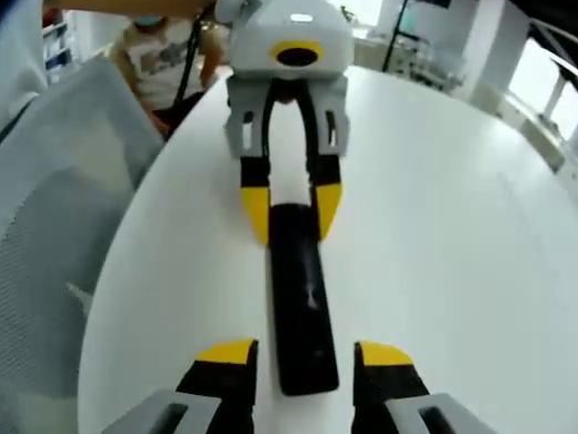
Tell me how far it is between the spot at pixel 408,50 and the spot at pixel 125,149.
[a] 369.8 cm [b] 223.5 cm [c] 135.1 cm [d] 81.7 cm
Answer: [b]
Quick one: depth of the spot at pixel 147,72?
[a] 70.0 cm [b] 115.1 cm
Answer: [a]
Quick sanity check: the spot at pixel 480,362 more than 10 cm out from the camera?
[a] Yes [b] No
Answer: [a]
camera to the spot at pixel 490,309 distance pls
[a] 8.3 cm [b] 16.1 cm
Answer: [b]
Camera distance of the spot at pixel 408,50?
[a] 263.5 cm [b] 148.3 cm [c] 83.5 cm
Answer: [b]
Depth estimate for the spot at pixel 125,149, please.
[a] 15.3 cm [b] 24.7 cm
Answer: [b]
